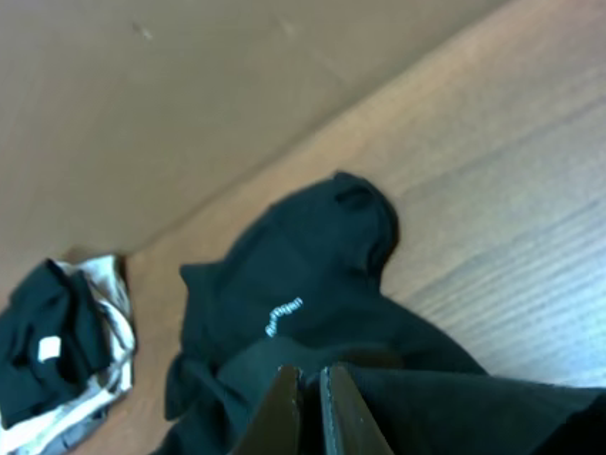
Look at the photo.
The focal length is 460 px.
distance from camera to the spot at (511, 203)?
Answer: 0.422 metres.
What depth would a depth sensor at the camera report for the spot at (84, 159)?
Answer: 0.588 metres.
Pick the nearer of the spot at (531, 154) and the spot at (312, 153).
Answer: The spot at (531, 154).
